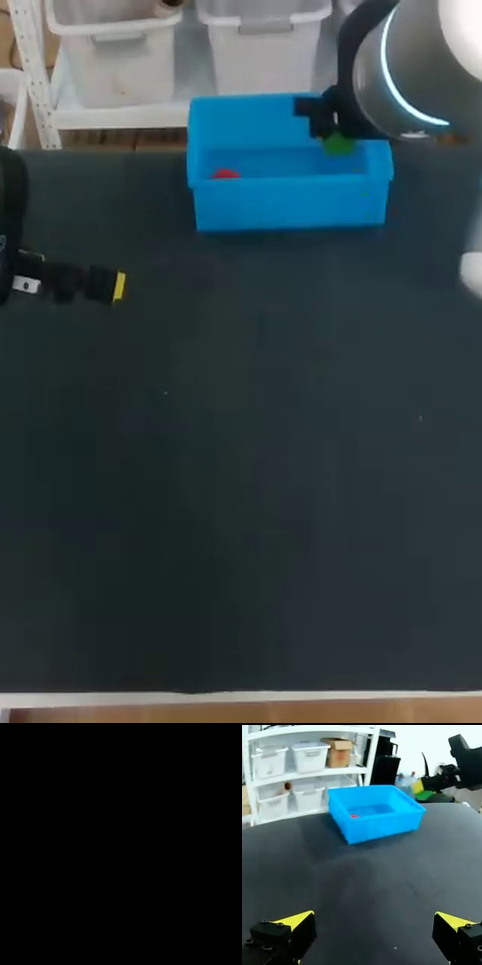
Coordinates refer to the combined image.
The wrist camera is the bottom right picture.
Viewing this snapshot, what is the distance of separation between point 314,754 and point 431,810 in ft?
3.413

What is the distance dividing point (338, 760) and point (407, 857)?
1.275m

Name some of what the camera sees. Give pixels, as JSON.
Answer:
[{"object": "box", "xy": [375, 813]}]

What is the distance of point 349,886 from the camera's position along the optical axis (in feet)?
0.966

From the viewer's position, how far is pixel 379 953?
0.674ft

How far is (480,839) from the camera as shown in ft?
1.656

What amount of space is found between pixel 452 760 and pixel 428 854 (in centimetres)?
284.8

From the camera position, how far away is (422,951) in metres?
0.209

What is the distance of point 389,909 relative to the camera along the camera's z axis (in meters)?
0.266

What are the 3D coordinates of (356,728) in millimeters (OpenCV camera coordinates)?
(-65, -1017, 1162)

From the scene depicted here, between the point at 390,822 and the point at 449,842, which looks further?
the point at 449,842

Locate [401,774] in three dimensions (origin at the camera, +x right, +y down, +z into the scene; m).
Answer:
(0.521, -0.972, 2.061)

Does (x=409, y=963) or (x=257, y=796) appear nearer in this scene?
(x=409, y=963)

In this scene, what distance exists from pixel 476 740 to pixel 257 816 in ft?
12.282

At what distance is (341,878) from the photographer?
30.7 centimetres

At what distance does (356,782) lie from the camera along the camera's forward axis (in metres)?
1.781

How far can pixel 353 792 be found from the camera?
18.55 inches
